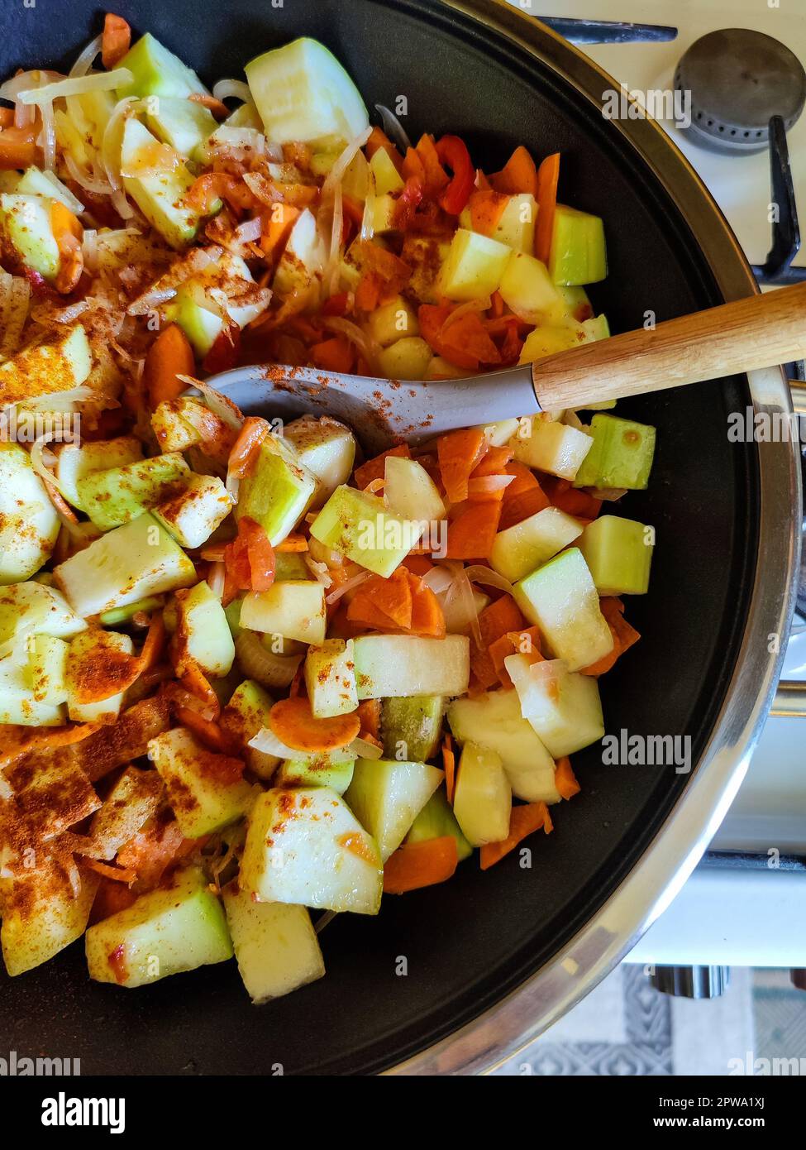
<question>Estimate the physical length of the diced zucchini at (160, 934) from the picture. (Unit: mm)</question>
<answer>Approximately 37 mm.</answer>
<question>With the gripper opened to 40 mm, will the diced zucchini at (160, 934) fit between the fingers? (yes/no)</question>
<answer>Yes.</answer>
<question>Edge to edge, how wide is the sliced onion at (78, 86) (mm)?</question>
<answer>Approximately 5 mm.</answer>
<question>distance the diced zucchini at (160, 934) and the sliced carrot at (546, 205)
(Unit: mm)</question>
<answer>Approximately 226 mm.</answer>
